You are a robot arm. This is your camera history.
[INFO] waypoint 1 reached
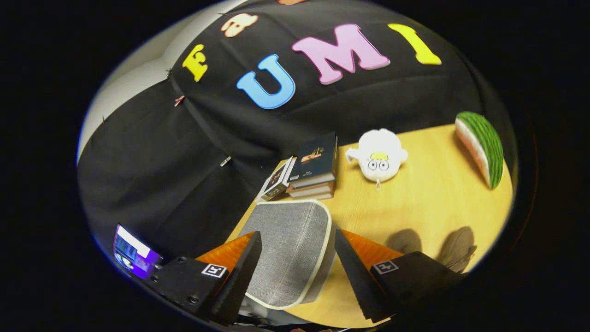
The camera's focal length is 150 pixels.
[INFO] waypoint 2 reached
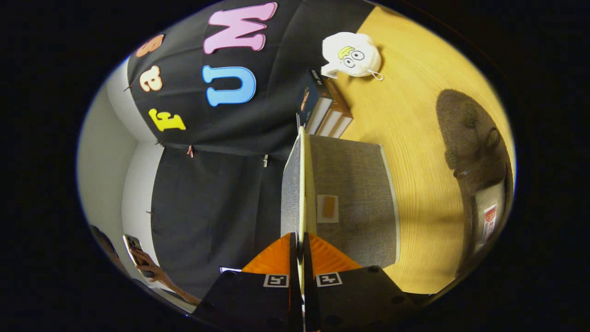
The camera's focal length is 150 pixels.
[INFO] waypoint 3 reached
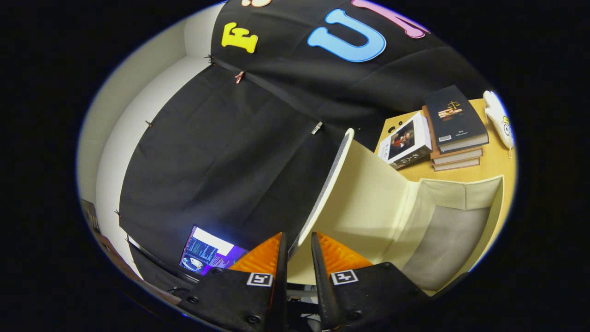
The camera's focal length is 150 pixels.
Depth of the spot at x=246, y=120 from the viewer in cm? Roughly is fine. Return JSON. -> {"estimate_cm": 85}
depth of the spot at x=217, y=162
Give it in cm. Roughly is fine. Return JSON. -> {"estimate_cm": 77}
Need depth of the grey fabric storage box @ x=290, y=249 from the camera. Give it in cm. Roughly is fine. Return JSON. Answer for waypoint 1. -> {"estimate_cm": 23}
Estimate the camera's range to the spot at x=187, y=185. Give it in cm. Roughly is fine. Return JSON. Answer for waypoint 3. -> {"estimate_cm": 71}
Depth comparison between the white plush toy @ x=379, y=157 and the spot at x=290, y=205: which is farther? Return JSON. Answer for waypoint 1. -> {"estimate": "white plush toy @ x=379, y=157"}
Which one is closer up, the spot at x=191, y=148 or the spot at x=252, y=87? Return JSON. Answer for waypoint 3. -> {"estimate": "spot at x=191, y=148"}
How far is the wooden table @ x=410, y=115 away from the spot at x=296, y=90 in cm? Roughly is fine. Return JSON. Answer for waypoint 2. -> {"estimate_cm": 66}
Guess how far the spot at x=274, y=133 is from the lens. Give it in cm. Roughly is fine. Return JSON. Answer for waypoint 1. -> {"estimate_cm": 90}
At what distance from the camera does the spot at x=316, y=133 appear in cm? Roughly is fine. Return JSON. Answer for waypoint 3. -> {"estimate_cm": 96}
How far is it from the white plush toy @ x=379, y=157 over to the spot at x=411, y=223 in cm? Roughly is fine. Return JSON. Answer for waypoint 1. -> {"estimate_cm": 23}
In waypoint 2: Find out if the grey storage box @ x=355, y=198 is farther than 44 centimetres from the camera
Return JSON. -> {"estimate": false}
